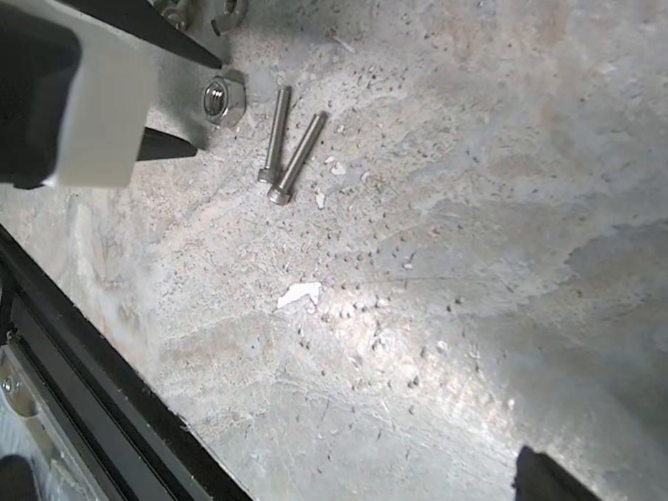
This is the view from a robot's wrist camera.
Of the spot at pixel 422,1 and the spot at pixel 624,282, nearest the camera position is the spot at pixel 624,282.
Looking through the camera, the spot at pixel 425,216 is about 0.161 m away.
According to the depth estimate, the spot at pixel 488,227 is 0.150 m from the camera.
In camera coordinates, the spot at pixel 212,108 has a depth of 0.213 m.
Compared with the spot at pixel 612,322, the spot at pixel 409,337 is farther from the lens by 0.031 m.
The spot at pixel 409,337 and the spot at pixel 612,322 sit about 0.055 m from each other.
